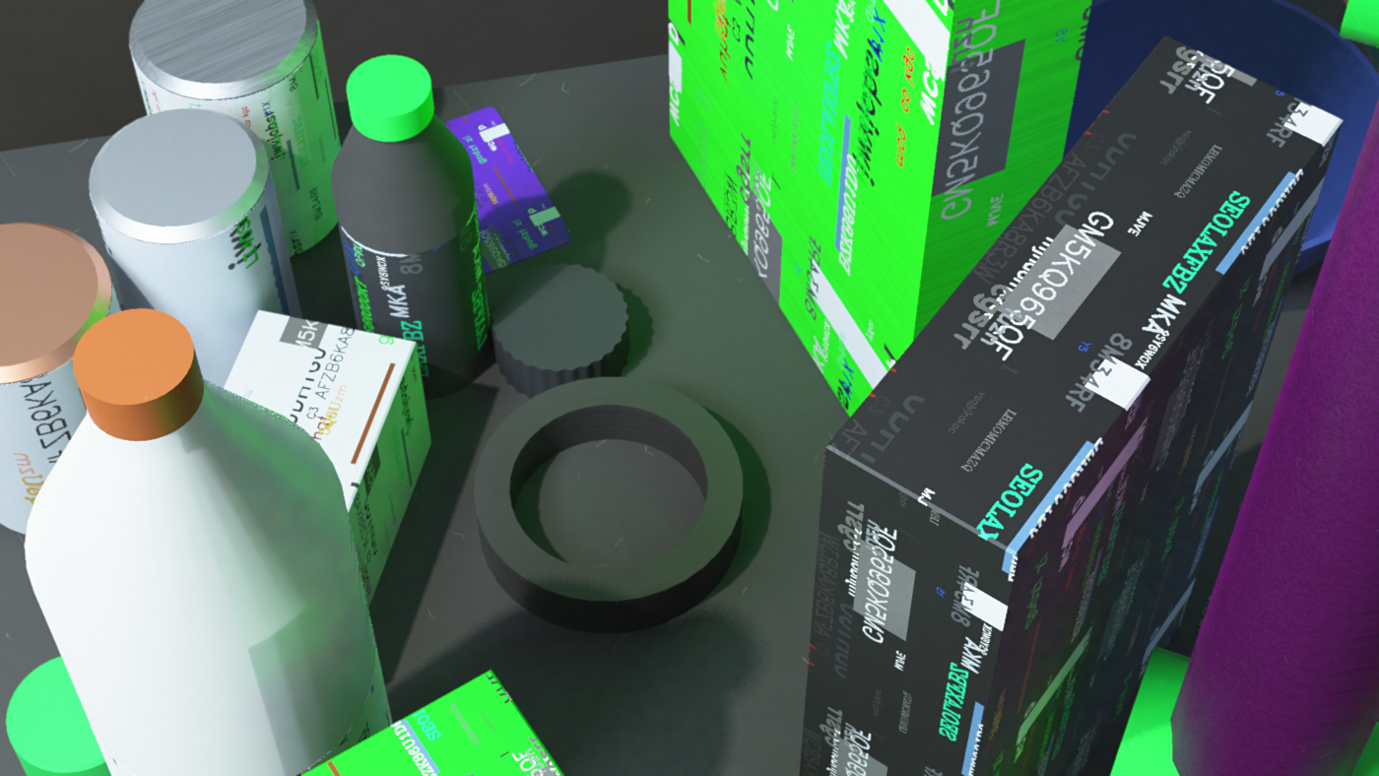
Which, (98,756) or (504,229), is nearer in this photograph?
(98,756)

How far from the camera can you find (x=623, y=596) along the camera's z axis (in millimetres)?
897

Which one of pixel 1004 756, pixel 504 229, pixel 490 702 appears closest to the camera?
pixel 490 702

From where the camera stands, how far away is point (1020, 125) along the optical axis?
0.803 m

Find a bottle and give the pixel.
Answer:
(412, 226)

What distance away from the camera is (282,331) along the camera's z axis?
91.4 cm

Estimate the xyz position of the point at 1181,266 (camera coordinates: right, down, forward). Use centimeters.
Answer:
(13.3, -3.3, 65.6)

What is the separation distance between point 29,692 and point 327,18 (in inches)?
28.27

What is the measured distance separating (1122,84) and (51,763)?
538 mm

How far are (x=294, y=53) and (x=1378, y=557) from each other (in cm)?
50.8

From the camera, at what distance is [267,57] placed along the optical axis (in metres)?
0.940

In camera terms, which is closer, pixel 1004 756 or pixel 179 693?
pixel 179 693

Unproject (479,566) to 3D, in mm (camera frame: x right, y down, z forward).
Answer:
(-81, 69, 933)

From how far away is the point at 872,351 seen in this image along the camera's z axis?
0.920 metres

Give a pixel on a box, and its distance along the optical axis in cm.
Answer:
[1060, 439], 62.2 cm

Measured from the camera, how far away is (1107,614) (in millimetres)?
761

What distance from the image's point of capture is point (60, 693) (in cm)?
80.1

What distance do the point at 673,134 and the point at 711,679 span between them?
26.9 cm

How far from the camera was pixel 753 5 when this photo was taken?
2.966 feet
